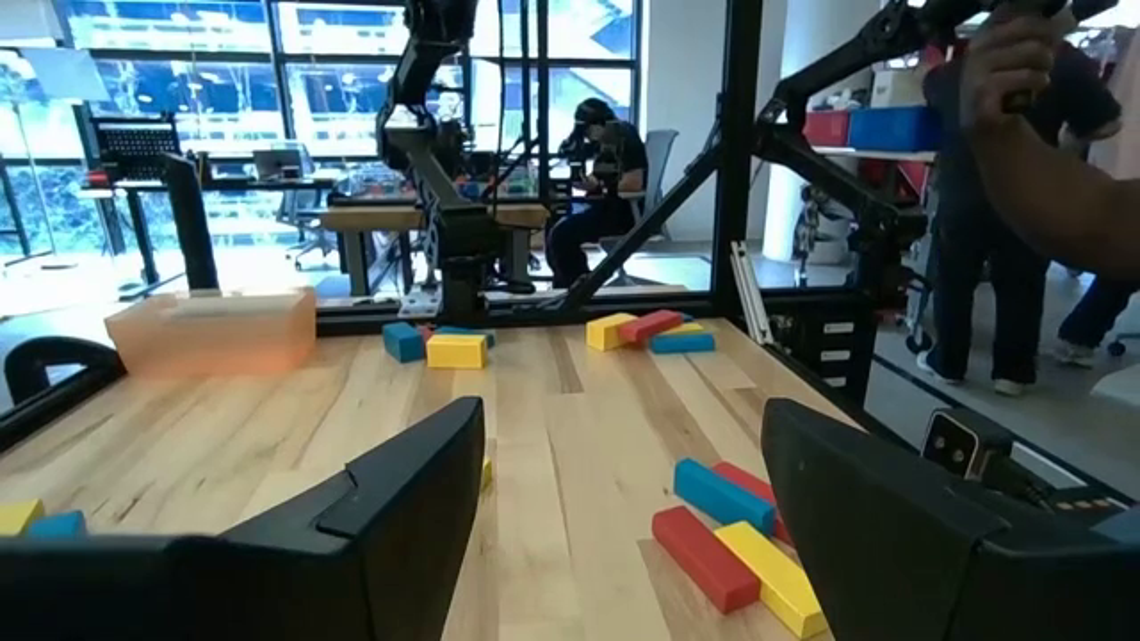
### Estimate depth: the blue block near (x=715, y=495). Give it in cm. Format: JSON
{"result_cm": 38.0}

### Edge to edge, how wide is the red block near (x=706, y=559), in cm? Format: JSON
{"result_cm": 2.6}

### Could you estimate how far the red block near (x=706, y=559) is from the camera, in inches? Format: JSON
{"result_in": 12.8}

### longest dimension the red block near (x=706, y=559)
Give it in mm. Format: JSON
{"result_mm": 73}

